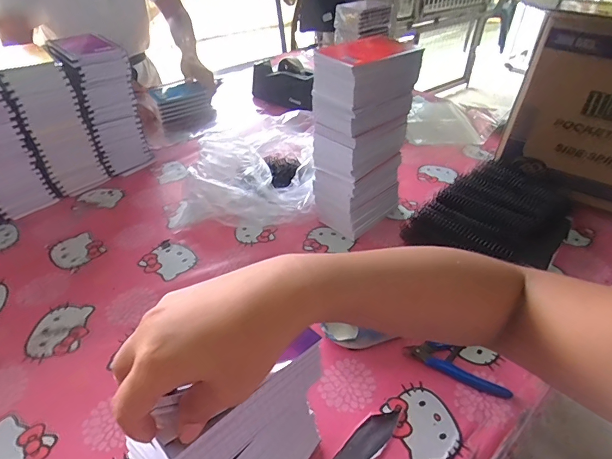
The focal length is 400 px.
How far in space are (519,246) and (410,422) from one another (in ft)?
1.152

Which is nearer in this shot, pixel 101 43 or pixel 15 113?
pixel 15 113

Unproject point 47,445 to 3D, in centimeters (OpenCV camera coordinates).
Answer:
(-26.8, 22.5, 41.5)

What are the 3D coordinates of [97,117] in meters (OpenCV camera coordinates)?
(-0.389, -0.209, 0.746)

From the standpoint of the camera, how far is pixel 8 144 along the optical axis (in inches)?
25.89

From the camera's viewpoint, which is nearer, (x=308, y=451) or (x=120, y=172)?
(x=308, y=451)

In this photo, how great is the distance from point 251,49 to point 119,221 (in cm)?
164.2

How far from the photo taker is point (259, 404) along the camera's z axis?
298 mm

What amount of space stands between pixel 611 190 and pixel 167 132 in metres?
0.982

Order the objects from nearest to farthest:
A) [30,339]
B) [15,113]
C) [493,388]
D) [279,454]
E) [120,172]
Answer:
[279,454] → [493,388] → [30,339] → [15,113] → [120,172]

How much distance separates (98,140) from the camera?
2.500ft

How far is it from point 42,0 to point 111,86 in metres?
0.597

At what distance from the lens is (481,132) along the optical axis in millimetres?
1042

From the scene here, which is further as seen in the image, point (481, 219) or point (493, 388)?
point (481, 219)

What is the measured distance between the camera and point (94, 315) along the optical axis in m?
0.544

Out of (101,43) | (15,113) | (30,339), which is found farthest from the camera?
(101,43)

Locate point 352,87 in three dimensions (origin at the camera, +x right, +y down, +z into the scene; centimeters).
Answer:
(5.8, -18.0, 50.6)

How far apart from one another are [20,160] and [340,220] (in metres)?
0.552

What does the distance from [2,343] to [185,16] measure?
1.045 metres

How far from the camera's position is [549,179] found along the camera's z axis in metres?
0.738

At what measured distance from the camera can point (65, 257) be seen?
2.068ft

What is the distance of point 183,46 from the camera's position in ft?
3.675

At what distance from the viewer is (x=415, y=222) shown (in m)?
0.675
